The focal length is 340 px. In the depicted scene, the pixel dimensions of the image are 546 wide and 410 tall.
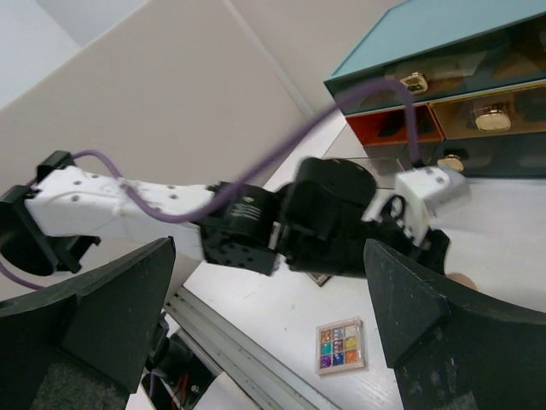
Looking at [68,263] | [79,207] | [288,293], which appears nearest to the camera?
[79,207]

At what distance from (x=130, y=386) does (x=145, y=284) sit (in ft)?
0.11

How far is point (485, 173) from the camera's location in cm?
51.5

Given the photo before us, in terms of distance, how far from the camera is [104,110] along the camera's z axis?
783 millimetres

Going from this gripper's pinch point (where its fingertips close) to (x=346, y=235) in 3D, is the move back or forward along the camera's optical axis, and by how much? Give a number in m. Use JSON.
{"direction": "forward", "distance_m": 0.153}

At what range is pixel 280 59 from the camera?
1051mm

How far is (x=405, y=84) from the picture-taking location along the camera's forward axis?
1.535 ft

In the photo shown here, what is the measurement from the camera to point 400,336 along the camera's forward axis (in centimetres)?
10.4

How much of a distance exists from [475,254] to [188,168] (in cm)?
71.5

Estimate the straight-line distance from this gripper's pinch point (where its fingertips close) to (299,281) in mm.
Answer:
483

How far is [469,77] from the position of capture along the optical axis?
41.5 centimetres

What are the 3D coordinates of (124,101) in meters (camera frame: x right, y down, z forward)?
(-0.381, -0.246, 0.809)

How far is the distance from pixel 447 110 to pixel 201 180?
0.66 m

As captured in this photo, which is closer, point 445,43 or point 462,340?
point 462,340

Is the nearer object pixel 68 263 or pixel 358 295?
pixel 68 263

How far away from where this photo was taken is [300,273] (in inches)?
24.63

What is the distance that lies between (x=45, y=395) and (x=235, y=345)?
0.57 metres

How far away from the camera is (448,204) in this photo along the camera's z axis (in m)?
0.30

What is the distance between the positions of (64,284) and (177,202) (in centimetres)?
24.3

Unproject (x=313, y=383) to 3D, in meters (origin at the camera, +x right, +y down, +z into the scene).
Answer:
(0.045, 0.247, 0.456)

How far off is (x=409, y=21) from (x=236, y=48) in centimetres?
58.9

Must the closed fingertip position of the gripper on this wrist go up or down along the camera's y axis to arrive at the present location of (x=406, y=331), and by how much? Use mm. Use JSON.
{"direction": "down", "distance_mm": 19}

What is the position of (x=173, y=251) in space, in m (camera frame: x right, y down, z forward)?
(-0.048, 0.022, 0.149)

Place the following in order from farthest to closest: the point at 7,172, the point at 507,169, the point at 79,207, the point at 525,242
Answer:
the point at 7,172 > the point at 507,169 > the point at 525,242 > the point at 79,207

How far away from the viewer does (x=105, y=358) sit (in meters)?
0.09

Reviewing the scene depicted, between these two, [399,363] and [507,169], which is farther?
[507,169]

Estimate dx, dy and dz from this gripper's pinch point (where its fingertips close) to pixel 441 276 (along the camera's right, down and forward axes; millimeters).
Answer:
(53, 2, -52)
